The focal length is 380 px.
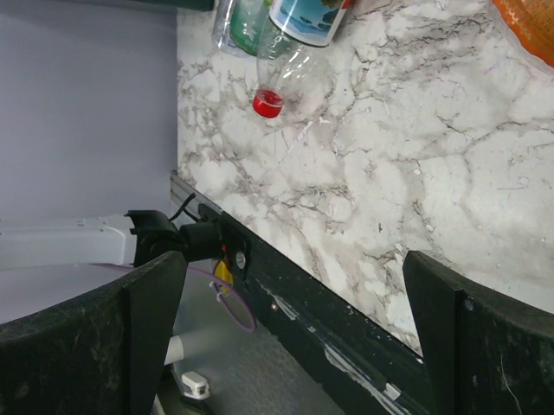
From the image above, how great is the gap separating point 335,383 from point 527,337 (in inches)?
15.42

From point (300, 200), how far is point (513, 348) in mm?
375

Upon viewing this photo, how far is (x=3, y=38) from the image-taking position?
2.162ft

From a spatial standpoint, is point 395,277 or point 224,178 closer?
point 395,277

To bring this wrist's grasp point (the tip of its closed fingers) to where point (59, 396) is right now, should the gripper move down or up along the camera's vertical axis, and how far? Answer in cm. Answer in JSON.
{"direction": "down", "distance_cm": 1.8}

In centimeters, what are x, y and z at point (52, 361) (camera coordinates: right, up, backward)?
(-4.2, -2.9, -7.4)

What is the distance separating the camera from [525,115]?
218 mm

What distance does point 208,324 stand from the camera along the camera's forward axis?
0.770 meters

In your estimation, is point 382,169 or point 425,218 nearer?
point 425,218

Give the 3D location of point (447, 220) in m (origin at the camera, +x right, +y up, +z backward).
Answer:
(0.129, -0.009, -0.274)

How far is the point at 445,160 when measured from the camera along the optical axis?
0.884 ft

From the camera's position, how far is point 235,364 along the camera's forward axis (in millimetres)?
670

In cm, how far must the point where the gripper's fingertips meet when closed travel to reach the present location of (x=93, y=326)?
7.8

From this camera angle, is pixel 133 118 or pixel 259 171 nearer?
pixel 259 171

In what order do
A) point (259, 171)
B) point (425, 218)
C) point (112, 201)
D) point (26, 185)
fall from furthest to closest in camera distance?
point (112, 201)
point (26, 185)
point (259, 171)
point (425, 218)

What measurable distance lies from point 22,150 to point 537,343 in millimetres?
842

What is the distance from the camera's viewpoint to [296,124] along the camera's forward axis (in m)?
0.432

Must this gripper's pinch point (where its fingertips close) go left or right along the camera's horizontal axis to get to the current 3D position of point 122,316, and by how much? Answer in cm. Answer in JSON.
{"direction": "left", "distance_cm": 4.6}

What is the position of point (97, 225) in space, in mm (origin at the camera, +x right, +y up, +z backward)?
(-238, -24, -521)

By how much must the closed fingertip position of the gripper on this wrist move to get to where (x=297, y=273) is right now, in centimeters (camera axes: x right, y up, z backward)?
(2.0, -6.2, -31.4)

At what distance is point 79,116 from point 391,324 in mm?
693

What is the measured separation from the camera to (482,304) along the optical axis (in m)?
0.084

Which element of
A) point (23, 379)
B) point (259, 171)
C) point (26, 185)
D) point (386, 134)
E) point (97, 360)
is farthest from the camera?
point (26, 185)

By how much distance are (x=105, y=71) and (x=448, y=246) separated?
0.714 metres

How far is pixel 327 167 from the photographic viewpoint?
39.1cm

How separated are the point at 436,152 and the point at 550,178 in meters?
0.082

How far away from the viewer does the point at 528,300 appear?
0.227m
